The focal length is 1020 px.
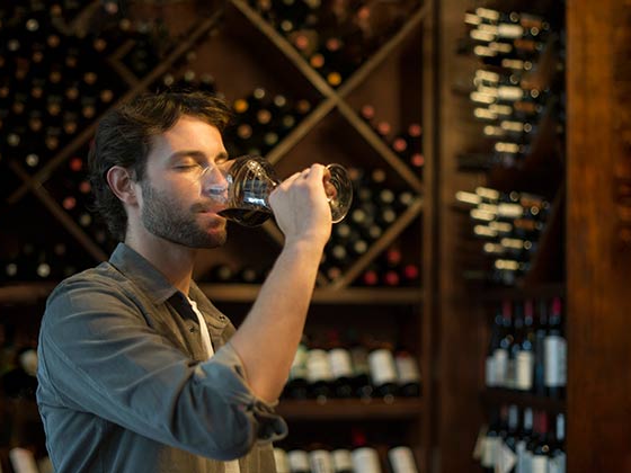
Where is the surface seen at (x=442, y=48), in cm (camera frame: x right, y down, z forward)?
(44, -65, 354)

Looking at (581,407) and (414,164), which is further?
(414,164)

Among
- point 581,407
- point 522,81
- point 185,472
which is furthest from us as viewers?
point 522,81

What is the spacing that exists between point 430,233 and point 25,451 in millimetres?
1517

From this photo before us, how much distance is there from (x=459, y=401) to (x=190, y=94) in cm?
222

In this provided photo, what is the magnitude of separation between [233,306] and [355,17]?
1098 mm

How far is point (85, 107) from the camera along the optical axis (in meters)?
3.33

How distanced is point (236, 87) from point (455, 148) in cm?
82

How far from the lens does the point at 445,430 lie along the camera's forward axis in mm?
3480

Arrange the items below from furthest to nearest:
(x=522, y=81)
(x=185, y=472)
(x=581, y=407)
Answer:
(x=522, y=81)
(x=581, y=407)
(x=185, y=472)

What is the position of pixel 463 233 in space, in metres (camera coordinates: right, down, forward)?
(0.51, -0.01, 3.52)

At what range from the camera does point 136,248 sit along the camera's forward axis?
4.63ft

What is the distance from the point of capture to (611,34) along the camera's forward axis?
2900 millimetres

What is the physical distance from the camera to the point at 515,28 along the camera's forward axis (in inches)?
131

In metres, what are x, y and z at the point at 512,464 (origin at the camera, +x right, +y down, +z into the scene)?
(0.60, 0.70, 3.12)

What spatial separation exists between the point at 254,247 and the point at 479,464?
1.09 m

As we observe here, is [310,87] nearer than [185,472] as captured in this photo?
No

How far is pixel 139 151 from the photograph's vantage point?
1.42 meters

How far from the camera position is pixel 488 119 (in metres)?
3.46

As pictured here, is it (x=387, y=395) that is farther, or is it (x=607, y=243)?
(x=387, y=395)

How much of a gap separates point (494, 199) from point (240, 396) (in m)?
2.45

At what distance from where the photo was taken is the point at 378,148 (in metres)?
3.51

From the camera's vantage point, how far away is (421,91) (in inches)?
141
